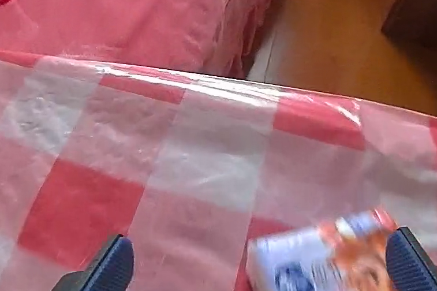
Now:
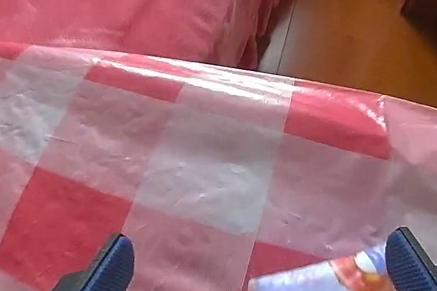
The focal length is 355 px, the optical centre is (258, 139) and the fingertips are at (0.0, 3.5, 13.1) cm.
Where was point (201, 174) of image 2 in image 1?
[203, 163]
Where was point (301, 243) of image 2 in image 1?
[291, 217]
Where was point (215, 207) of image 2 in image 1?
[216, 189]
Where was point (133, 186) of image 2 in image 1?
[146, 173]
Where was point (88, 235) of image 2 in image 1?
[106, 215]
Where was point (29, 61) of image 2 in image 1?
[46, 69]
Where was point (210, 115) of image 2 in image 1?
[210, 115]
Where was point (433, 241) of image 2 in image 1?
[406, 218]
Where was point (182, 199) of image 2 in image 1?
[187, 183]
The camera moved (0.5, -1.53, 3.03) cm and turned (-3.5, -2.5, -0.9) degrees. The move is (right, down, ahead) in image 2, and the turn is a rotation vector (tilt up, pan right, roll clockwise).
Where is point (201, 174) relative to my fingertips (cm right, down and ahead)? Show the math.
Match in image 1: (203, 163)
Lens distortion: small
Without the rotation = (203, 163) rotated by (3.5, 2.5, 0.9) degrees = (219, 140)
Disparity in y = 140 - 174 = -34 px
Pixels from centre = 140 - 139 = 1 px
Depth = (focal length × move down - pixels from centre × move ahead) / disparity = (355 × (-1.53) - 1 × 3.03) / (-34) = (-543.15 - 3.03) / (-34) = -546.18 / (-34) = 16.1 cm
Right of the camera = (x - centre x) × depth / focal length = (201 - 258) × 16.1 / 355 = -2.6 cm
Down from the camera = (y - centre y) × depth / focal length = (174 - 139) × 16.1 / 355 = 1.6 cm
From the fingertips = (right, down, depth) - fingertips = (-2.6, 1.6, 16.1) - (0.0, 3.5, 13.1) = (-2.6, -1.9, 3.0) cm
Between the fingers? no
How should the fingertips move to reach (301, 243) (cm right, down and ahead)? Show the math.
Match in image 1: (291, 217)
Lens distortion: small
Without the rotation = (291, 217) rotated by (3.5, 2.5, 0.9) degrees = (305, 195)
Disparity in y = 195 - 243 = -48 px
Pixels from centre = 195 - 139 = 56 px
Depth = (focal length × move down - pixels from centre × move ahead) / disparity = (355 × (-1.53) - 56 × 3.03) / (-48) = (-543.15 - 169.68) / (-48) = -712.83 / (-48) = 14.9 cm
Right of the camera ≈ 1.9 cm
Down from the camera ≈ 4.5 cm
From the fingertips = (right, down, depth) - fingertips = (1.9, 4.5, 14.9) - (0.0, 3.5, 13.1) = (1.9, 1.0, 1.8) cm
Between the fingers? maybe
